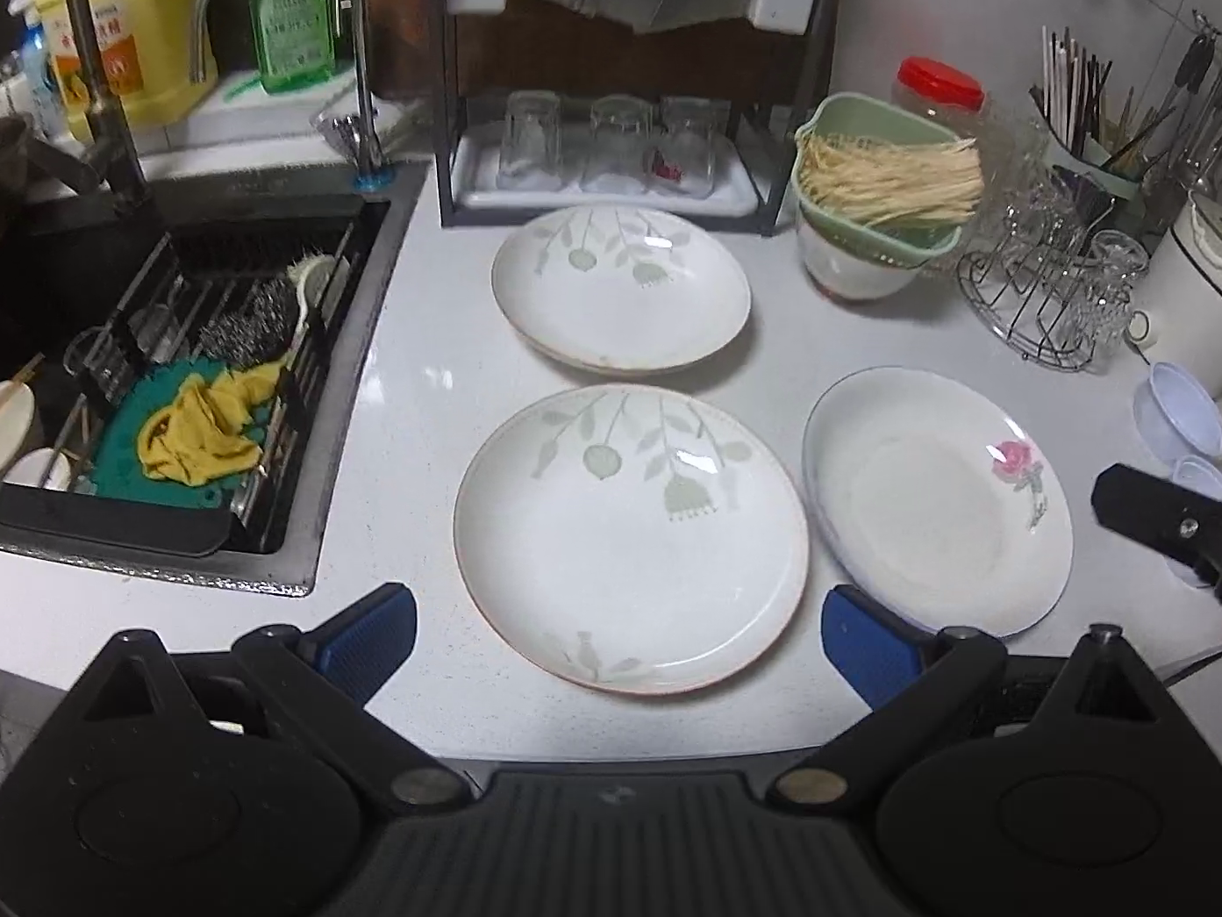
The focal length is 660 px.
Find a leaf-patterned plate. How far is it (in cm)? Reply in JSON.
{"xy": [632, 535], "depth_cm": 36.9}
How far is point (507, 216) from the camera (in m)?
0.530
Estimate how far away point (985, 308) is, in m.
0.551
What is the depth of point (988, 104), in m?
0.534
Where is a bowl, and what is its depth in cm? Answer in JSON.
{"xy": [847, 277], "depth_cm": 47.8}
